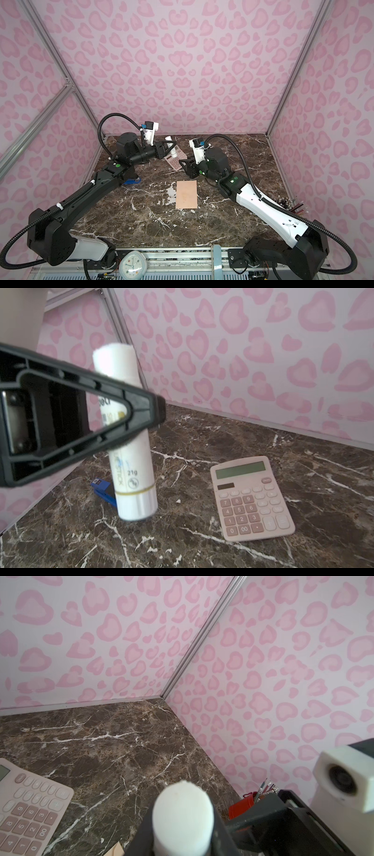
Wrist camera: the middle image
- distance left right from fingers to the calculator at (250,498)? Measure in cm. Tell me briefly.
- Probably 17.8 centimetres to the right.
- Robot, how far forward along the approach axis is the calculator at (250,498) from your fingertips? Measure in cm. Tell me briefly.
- 24.5 centimetres along the approach axis.
